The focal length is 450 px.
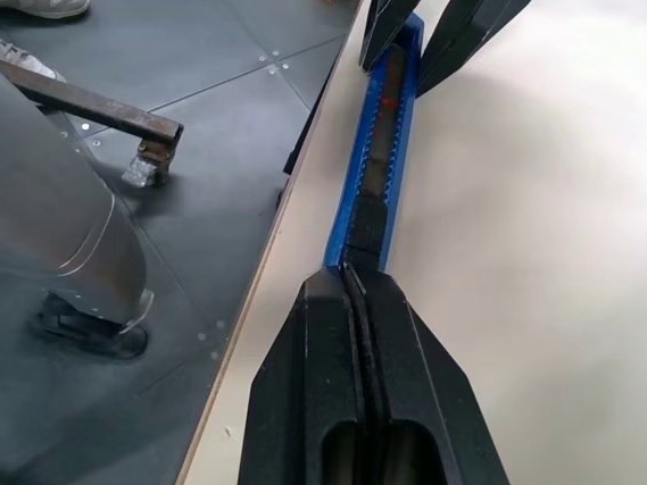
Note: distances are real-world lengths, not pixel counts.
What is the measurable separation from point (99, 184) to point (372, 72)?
0.252 m

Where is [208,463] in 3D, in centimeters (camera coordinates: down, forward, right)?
(4.8, 9.5, -2.5)

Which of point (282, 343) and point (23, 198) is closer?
point (282, 343)

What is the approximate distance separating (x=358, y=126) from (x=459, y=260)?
0.161 ft

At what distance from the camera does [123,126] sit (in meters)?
0.742

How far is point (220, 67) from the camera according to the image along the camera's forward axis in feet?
2.951

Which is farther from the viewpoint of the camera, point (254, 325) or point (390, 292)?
point (254, 325)

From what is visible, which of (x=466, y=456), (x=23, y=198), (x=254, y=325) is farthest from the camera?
(x=23, y=198)

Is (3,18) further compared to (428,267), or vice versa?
(3,18)

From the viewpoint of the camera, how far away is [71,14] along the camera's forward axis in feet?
2.746

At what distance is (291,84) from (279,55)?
2.88 inches

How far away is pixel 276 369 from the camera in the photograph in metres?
0.065

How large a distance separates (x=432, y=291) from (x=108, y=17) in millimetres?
989

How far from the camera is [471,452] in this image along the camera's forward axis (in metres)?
0.057

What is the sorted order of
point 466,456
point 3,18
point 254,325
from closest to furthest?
point 466,456 → point 254,325 → point 3,18

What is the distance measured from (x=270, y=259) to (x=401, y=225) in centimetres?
4.4

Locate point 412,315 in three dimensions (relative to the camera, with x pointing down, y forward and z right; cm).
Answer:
(1.2, 7.4, 1.4)

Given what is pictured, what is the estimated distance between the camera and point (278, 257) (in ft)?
0.384

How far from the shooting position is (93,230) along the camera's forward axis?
1.023ft

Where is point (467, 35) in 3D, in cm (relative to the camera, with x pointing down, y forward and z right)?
(-5.7, 12.3, 4.0)

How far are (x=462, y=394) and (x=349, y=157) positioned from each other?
7.8 centimetres

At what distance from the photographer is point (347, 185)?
11.8cm

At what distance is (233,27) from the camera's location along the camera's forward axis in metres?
0.932
